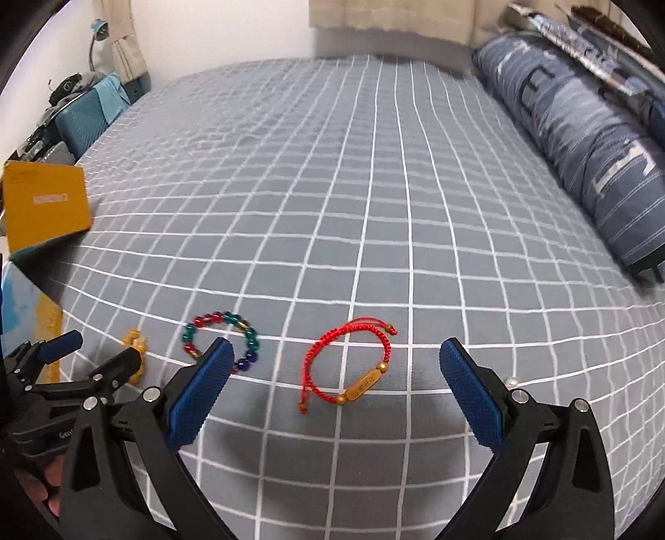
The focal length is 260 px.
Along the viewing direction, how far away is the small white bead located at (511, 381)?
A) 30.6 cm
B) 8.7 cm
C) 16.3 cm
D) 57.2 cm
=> C
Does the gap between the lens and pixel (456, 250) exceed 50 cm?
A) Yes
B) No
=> B
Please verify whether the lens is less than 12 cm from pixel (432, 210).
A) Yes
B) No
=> B
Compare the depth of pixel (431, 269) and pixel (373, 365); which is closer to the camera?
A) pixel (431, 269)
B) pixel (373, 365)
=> B
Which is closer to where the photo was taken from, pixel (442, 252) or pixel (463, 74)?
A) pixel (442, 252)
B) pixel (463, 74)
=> A
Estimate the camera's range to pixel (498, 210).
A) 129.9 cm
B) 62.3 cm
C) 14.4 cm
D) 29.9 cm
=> D
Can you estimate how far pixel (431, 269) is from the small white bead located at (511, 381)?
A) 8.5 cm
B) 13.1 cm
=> B
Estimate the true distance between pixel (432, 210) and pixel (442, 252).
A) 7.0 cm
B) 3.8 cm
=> A
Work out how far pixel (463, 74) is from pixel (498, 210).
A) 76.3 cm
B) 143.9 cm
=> A
